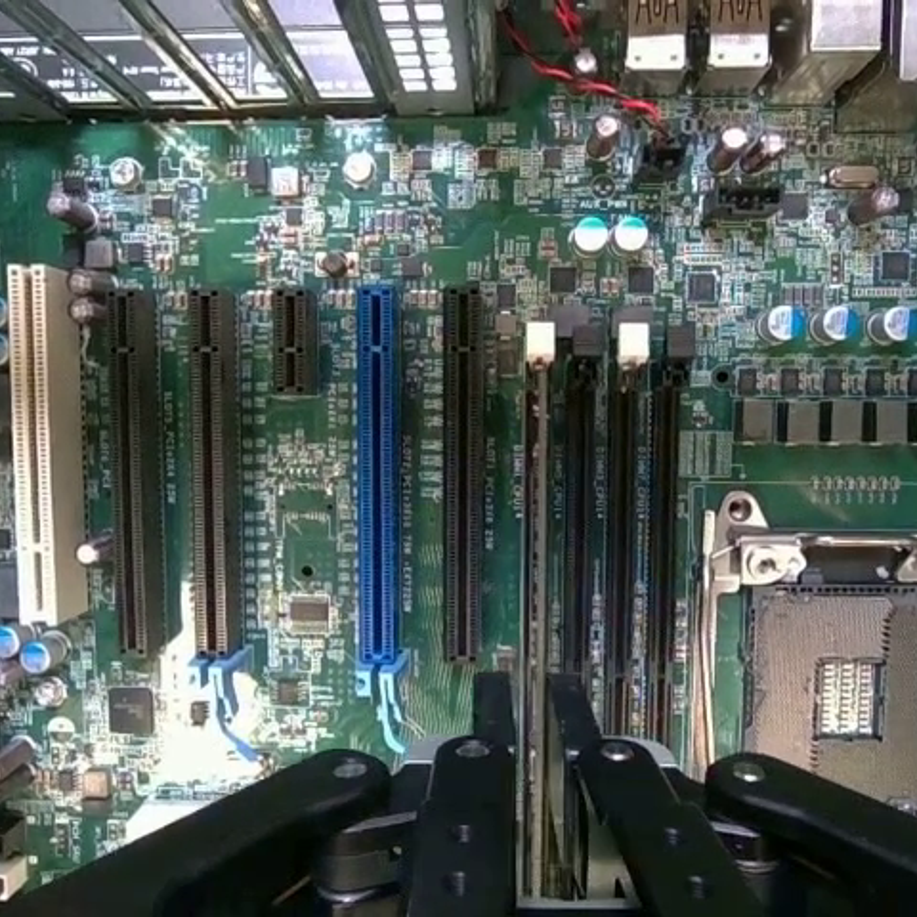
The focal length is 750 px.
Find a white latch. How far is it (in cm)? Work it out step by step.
Location: (541, 344)
Edges: (540, 321), (540, 369)
Size in pixels = 369 − 321 = 48 px
Actual size ≈ 1.1 cm
Distance from the camera = focal length × actual size ÷ size in pixels = 750 × 1.1 ÷ 48 = 17.2 cm
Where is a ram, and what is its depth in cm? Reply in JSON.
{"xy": [537, 633], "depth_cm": 18.6}
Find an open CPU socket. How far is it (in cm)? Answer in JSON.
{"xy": [847, 690], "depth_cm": 18.4}
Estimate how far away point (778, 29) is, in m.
0.162
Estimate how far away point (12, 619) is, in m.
0.193
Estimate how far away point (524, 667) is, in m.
0.187
